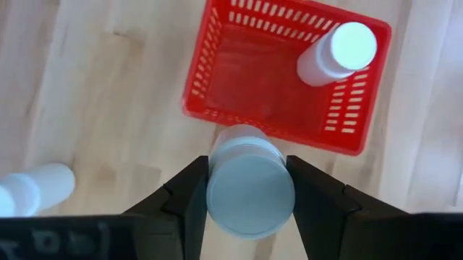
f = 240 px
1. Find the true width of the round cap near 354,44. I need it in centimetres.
That'd be about 3.3 cm.
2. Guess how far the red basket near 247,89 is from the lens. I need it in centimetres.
23.8 cm or so.
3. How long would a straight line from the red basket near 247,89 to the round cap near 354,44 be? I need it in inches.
Estimated: 4.0 in.
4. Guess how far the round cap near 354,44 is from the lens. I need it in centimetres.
Looks like 17.3 cm.
